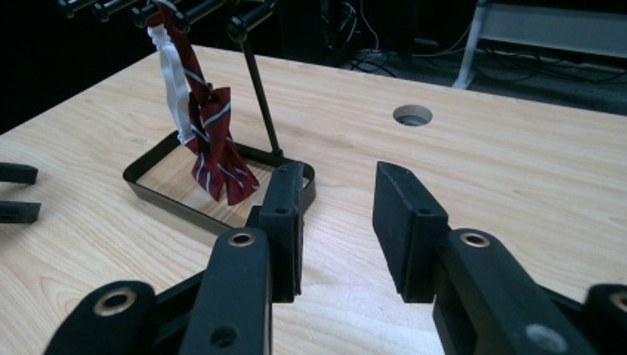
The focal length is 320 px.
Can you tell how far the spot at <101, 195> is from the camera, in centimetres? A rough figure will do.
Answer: Around 37 centimetres.
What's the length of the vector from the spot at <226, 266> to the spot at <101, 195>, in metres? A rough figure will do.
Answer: Around 0.38 metres.
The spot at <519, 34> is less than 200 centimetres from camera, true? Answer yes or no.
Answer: Yes.
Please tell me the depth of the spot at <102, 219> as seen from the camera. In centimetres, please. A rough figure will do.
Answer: Around 34 centimetres.
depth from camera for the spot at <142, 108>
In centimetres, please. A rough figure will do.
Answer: Around 50 centimetres.
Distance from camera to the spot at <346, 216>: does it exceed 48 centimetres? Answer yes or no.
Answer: No.
